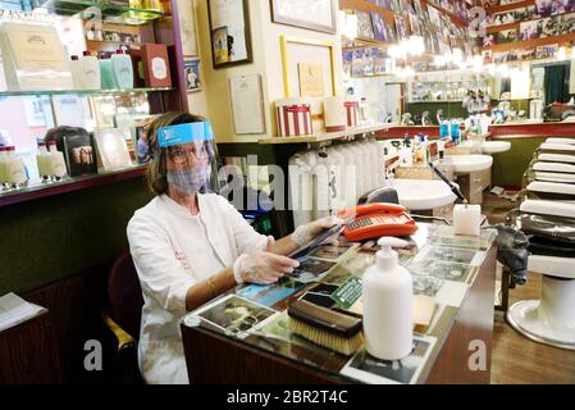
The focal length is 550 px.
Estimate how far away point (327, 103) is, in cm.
270.6
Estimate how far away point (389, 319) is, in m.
1.233
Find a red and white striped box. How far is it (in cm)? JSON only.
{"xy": [293, 117], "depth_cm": 245.7}
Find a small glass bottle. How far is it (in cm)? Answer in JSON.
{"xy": [14, 169], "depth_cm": 183.3}
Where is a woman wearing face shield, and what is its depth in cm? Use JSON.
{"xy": [194, 244], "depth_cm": 194.1}
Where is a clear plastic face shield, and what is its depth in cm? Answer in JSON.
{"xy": [188, 158], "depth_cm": 187.1}
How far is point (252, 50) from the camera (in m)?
2.446
